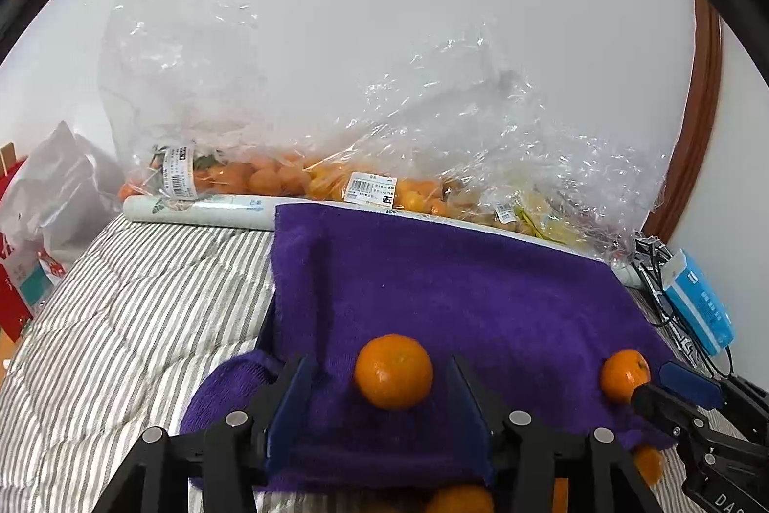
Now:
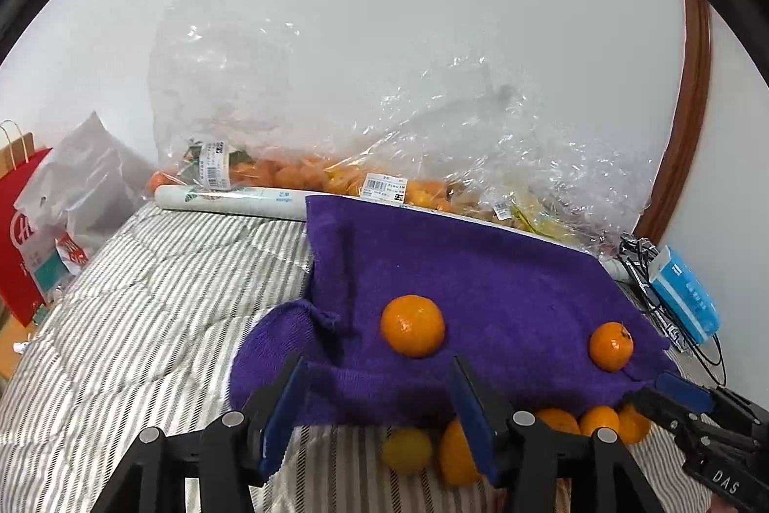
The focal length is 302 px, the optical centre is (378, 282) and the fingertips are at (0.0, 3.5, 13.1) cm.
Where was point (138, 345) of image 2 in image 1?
[97, 388]
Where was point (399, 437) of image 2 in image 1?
out of view
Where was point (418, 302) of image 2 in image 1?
[400, 344]
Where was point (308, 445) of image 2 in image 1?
out of view
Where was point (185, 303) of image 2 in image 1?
[144, 338]
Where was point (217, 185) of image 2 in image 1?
[183, 195]
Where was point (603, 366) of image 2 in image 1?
[615, 400]
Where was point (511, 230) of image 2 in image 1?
[515, 237]
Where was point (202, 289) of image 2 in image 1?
[163, 319]
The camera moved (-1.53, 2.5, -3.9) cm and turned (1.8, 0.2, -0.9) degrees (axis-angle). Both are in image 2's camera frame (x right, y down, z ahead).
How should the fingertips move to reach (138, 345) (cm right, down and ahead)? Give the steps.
Match in image 1: (97, 388)
Lens distortion: too large to triangulate
Depth by eye ≈ 15.7 cm
Right of the camera ≈ -16.7 cm
Down from the camera ≈ 4.4 cm
Offset = (right, down, depth) - fingertips = (-16.7, 4.4, 15.7) - (0.0, 3.5, 13.1) = (-16.7, 0.9, 2.6) cm
Between the fingers? no
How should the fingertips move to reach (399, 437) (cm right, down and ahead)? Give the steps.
Match in image 1: out of view, so can't triangulate
Depth by eye ≈ 13.4 cm
Right of the camera ≈ 1.1 cm
Down from the camera ≈ 7.6 cm
Offset = (right, down, depth) - fingertips = (1.1, 7.6, 13.4) - (0.0, 3.5, 13.1) = (1.1, 4.1, 0.3) cm
Between the fingers? no
